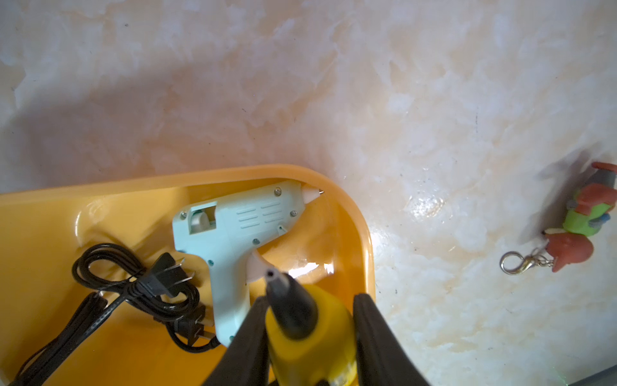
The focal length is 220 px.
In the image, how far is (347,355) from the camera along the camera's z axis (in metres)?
0.070

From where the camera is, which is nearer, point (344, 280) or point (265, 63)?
point (265, 63)

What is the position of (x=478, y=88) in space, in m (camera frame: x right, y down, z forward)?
(0.124, -0.070, 0.158)

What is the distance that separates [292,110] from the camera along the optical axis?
0.533 feet

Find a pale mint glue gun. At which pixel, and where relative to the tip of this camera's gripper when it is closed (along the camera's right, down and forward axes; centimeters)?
(240, 220), offset (-5.0, -3.1, 5.7)

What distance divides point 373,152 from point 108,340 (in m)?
0.277

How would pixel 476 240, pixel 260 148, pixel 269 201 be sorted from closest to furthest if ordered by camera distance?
pixel 269 201
pixel 260 148
pixel 476 240

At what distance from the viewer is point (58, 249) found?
0.561 feet

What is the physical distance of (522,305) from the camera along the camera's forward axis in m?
0.208

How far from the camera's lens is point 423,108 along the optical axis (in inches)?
6.38

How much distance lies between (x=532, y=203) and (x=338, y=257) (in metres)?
0.168

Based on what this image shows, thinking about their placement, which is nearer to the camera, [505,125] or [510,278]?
[505,125]

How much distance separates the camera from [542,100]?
0.161 metres

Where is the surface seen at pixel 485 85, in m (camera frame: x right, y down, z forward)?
(0.129, -0.072, 0.158)

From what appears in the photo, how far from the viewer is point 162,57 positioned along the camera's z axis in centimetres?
15.4

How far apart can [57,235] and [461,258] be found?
338mm

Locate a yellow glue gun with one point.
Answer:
[310, 330]

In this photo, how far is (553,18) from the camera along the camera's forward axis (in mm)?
147

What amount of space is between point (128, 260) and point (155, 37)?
16.5cm
